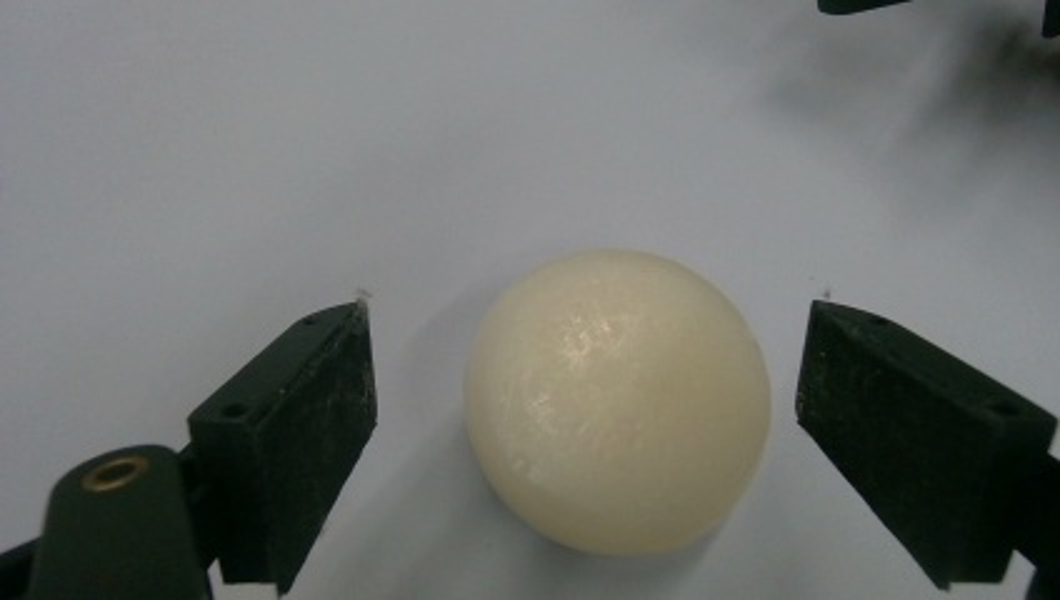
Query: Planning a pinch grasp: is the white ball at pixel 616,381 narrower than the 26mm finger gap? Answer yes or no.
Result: no
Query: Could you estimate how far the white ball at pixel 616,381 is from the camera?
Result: 107mm
